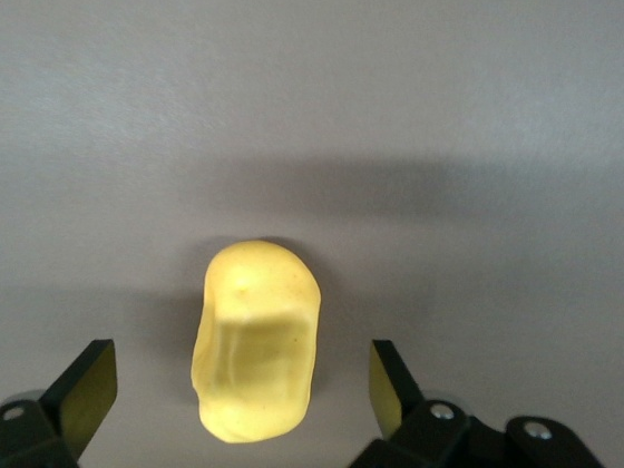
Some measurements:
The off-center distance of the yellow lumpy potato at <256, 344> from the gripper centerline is 5 mm right.
